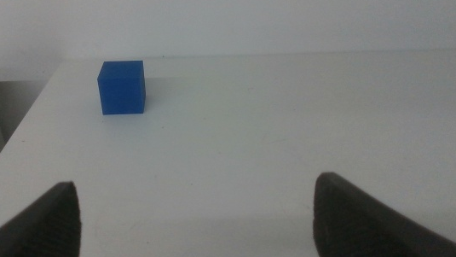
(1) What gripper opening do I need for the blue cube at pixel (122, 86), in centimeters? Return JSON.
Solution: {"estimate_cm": 5.5}
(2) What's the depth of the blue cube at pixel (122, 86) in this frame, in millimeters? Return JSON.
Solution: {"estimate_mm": 470}
